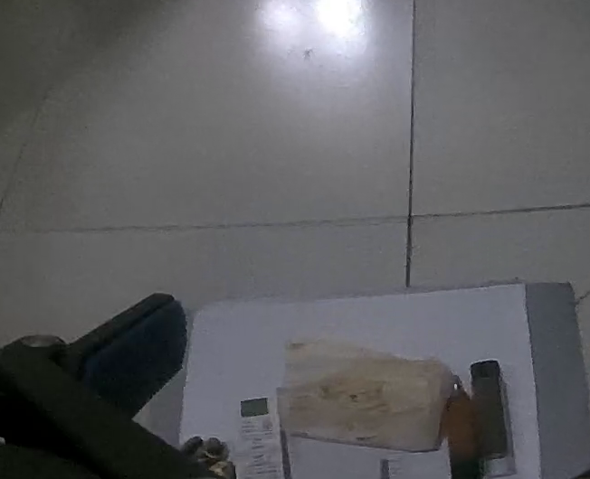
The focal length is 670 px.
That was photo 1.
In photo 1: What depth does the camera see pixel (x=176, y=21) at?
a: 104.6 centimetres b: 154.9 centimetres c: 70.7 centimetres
a: 104.6 centimetres
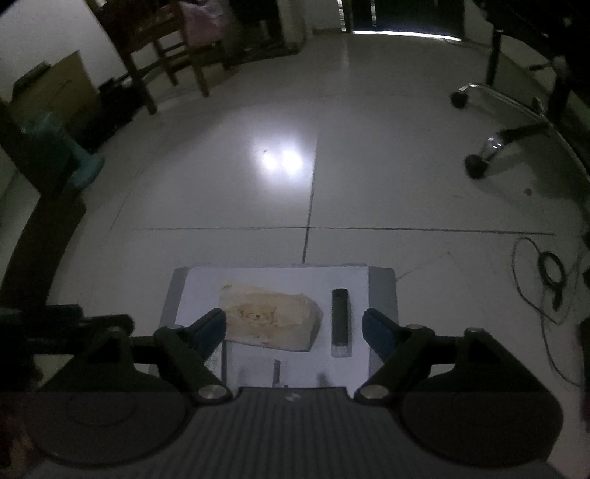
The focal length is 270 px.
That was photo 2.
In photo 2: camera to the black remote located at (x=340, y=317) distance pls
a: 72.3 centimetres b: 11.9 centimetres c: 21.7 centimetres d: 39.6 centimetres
d: 39.6 centimetres
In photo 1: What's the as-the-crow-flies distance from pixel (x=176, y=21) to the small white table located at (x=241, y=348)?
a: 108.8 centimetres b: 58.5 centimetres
b: 58.5 centimetres
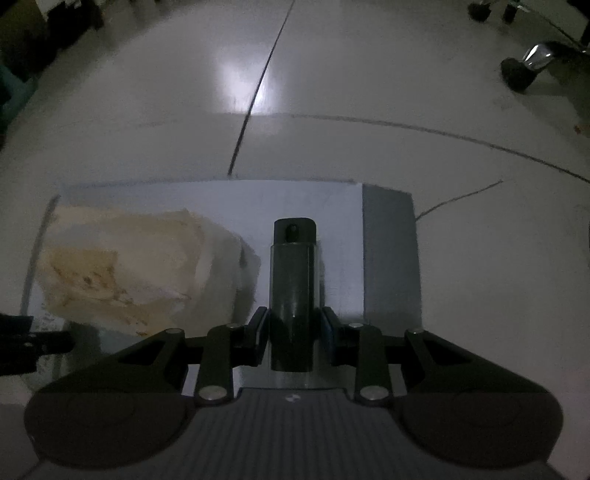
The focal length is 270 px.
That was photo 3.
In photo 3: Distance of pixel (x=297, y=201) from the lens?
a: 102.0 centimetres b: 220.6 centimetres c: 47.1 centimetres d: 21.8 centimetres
d: 21.8 centimetres
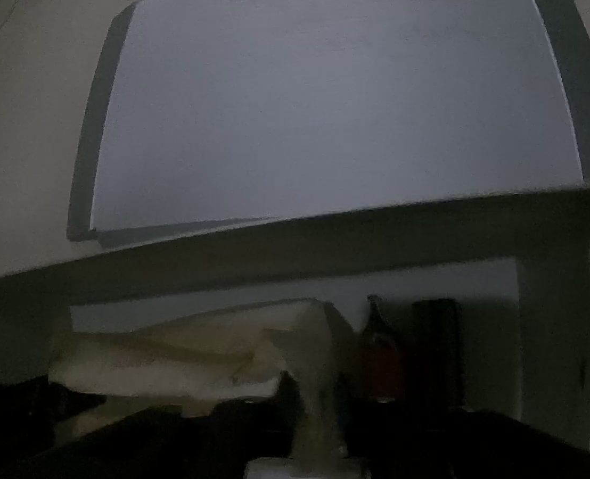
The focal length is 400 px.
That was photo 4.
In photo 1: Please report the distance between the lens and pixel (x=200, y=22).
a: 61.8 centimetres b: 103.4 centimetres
b: 103.4 centimetres
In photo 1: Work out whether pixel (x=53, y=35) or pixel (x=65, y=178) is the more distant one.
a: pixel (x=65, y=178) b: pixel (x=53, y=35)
b: pixel (x=53, y=35)
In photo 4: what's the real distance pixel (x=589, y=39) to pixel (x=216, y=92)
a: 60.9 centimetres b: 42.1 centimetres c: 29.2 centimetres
c: 29.2 centimetres
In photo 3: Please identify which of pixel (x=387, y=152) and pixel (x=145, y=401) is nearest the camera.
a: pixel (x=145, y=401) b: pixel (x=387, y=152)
a: pixel (x=145, y=401)
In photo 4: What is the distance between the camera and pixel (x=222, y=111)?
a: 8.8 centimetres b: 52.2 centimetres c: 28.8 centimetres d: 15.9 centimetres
c: 28.8 centimetres
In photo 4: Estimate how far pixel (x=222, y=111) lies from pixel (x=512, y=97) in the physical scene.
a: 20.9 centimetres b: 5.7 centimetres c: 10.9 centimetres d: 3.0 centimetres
a: 20.9 centimetres
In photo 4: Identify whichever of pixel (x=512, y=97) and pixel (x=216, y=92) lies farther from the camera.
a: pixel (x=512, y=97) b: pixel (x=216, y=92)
b: pixel (x=216, y=92)
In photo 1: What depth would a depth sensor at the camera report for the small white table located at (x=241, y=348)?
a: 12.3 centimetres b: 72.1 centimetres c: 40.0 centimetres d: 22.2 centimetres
b: 72.1 centimetres
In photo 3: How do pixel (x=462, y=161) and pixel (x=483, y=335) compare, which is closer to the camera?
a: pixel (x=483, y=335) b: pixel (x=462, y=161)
a: pixel (x=483, y=335)
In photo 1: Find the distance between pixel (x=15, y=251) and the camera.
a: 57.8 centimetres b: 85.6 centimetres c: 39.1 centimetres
b: 85.6 centimetres
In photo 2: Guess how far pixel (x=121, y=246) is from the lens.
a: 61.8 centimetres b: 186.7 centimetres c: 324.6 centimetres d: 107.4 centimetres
a: 61.8 centimetres
